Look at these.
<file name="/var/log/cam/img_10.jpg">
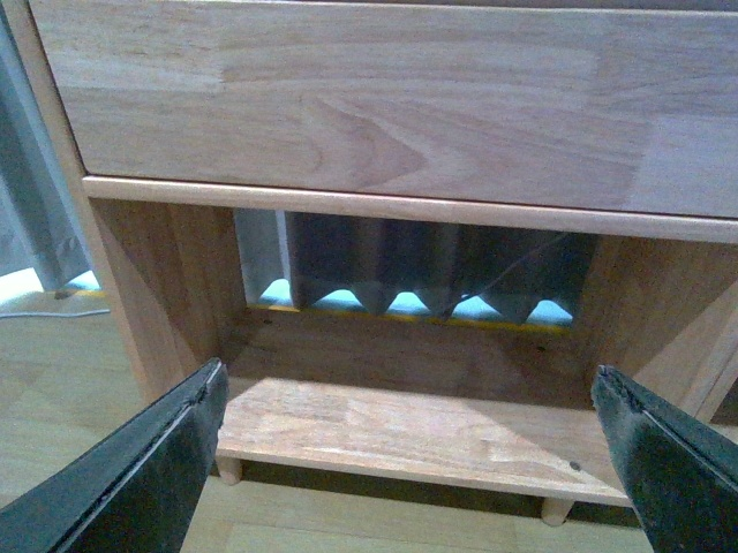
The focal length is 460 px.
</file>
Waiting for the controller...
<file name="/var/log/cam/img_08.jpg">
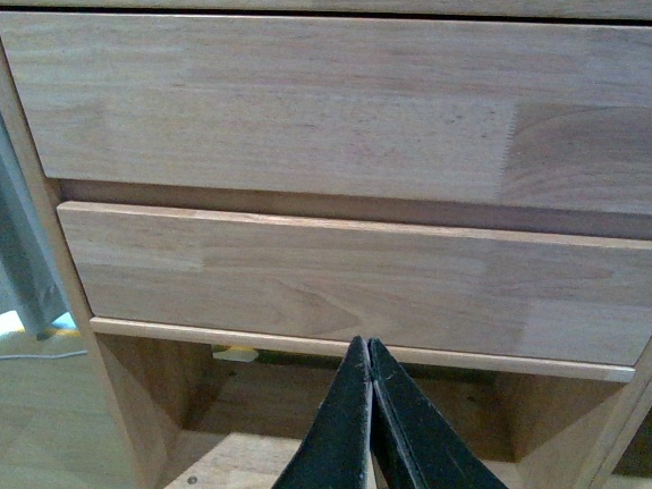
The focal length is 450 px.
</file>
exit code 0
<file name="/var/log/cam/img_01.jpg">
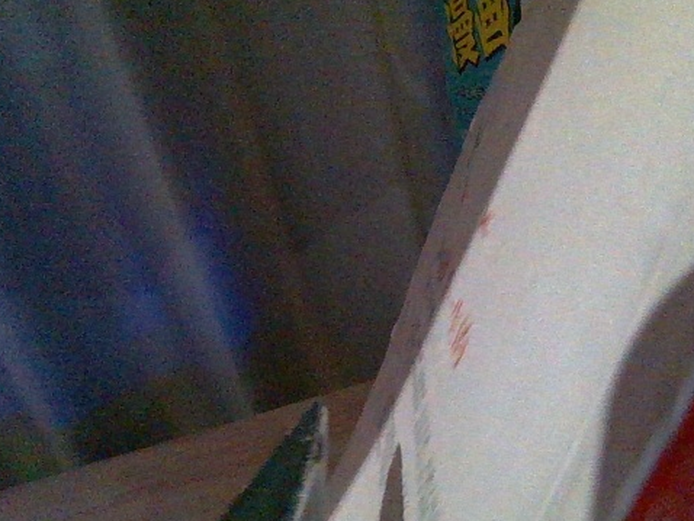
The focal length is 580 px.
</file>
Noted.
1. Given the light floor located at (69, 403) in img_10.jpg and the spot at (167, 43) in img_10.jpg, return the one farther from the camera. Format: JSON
{"value": "light floor located at (69, 403) in img_10.jpg"}
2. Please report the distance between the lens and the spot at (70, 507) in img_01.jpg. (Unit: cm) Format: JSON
{"value_cm": 30.3}
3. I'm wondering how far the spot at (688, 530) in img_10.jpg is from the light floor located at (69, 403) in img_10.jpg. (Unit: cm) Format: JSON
{"value_cm": 95.2}
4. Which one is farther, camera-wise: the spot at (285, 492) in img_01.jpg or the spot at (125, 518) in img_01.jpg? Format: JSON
{"value": "spot at (125, 518) in img_01.jpg"}
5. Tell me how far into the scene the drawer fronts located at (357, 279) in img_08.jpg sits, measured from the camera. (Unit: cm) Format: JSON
{"value_cm": 40.3}
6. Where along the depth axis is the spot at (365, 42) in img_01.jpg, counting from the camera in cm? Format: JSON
{"value_cm": 39.7}
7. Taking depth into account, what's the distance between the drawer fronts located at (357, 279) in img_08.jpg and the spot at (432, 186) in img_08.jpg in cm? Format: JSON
{"value_cm": 10.7}
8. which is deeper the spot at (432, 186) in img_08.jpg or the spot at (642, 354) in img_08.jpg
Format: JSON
{"value": "spot at (642, 354) in img_08.jpg"}
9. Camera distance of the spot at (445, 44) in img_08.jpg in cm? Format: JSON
{"value_cm": 29.8}
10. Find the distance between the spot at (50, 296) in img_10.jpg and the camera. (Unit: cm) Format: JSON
{"value_cm": 107.8}
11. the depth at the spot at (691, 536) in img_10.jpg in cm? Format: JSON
{"value_cm": 7.6}
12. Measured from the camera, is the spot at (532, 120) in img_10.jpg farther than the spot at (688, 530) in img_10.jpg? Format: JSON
{"value": true}
